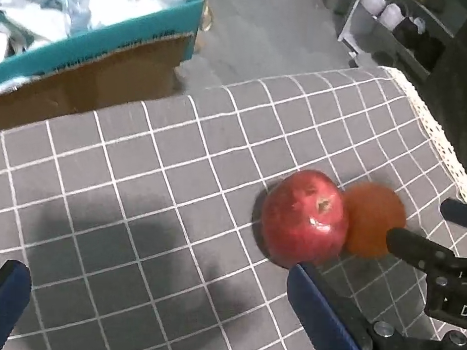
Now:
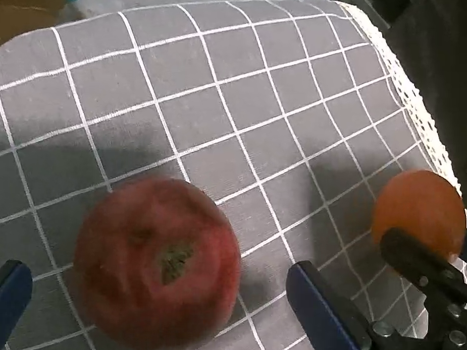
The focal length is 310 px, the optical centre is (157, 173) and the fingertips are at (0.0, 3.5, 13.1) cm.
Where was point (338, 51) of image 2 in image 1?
[384, 103]
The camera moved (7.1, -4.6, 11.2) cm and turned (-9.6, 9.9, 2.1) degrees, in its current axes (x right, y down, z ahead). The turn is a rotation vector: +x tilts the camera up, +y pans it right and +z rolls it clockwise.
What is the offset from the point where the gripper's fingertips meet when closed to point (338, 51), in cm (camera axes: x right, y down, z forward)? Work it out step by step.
Match in image 1: (384, 103)
Lens distortion: too large to triangulate
Estimated depth: about 20.2 cm
Right of the camera: about 14.4 cm
Down from the camera: about -9.7 cm
Offset = (right, down, depth) - fingertips = (14.4, -9.7, 20.2) - (0.0, 3.5, 13.1) = (14.4, -13.2, 7.1) cm
Would the fingertips close on that exact spot? no
